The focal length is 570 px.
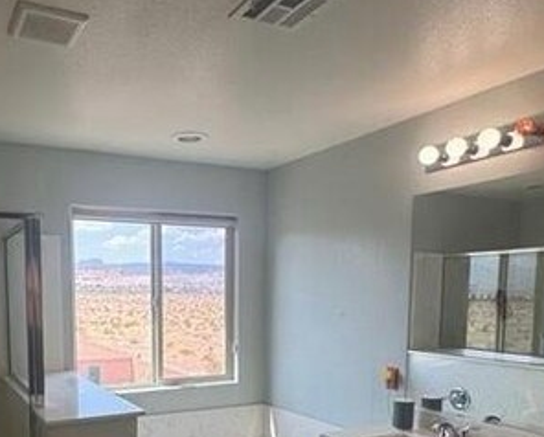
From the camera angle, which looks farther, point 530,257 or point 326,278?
point 326,278

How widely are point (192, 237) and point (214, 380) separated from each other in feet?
3.42

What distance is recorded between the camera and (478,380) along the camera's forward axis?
101 inches

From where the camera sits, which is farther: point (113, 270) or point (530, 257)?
point (113, 270)

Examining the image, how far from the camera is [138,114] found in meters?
2.95

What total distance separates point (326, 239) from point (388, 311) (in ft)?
2.36

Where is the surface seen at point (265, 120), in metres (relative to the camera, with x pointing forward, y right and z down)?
(3.06, -0.03, -0.48)

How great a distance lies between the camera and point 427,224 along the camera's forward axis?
2.94 metres

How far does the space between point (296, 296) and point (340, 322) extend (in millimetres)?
506

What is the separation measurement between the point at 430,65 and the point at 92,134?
1895 millimetres

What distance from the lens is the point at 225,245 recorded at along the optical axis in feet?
13.7

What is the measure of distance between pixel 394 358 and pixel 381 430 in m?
0.46

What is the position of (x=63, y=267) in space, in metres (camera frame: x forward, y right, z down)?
(3.54, -1.29, 0.32)

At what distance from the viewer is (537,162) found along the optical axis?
2.36 m

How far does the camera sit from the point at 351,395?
3267mm

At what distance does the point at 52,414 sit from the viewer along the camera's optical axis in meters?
2.21

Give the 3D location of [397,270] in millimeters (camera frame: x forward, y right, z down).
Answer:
(3004, 664, 289)

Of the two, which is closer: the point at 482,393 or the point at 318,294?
the point at 482,393

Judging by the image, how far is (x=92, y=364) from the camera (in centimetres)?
363

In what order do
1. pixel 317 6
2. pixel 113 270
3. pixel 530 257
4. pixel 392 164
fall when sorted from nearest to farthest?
pixel 317 6 → pixel 530 257 → pixel 392 164 → pixel 113 270

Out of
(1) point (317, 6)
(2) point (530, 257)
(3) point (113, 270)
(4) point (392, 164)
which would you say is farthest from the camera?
(3) point (113, 270)

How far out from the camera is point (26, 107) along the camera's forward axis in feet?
9.28

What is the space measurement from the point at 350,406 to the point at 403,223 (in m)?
1.14
